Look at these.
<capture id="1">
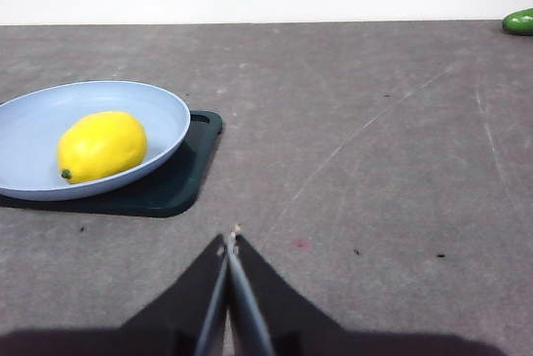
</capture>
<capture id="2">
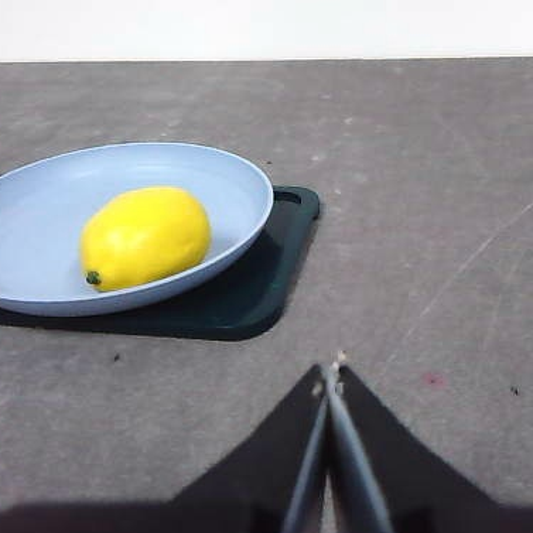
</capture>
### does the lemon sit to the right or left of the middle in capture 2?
Left.

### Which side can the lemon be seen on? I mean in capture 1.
Left.

